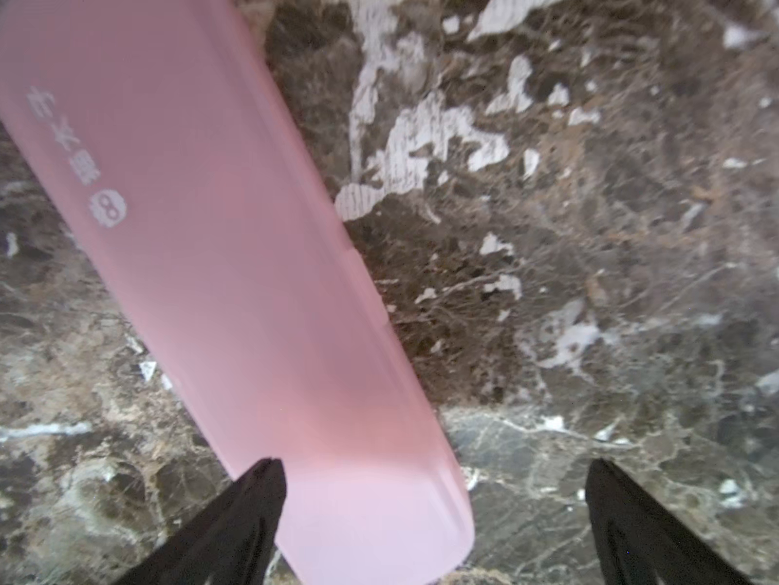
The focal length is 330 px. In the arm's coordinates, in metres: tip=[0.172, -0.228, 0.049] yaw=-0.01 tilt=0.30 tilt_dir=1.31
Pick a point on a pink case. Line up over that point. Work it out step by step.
Pink case: pixel (137, 100)
Where the gripper would land: (426, 406)
Error right in the picture ≈ -0.095 m
Error up in the picture ≈ 0.106 m
Picture right, in the arm's axes = (cos(yaw), sin(yaw)) = (cos(-0.01), sin(-0.01)) = (1.000, -0.010)
Picture up, in the arm's axes = (-sin(yaw), cos(yaw)) = (0.010, 1.000)
Move = error right * picture right + error up * picture up = -0.095 * (1.000, -0.010) + 0.106 * (0.010, 1.000) = (-0.094, 0.107) m
Goal = tip + move = (0.172, -0.228) + (-0.094, 0.107) = (0.078, -0.121) m
Distance to move = sqrt((-0.094)^2 + 0.107^2) = 0.142 m
Lined up already (within 0.02 m)? 0.142 >= 0.02, so no
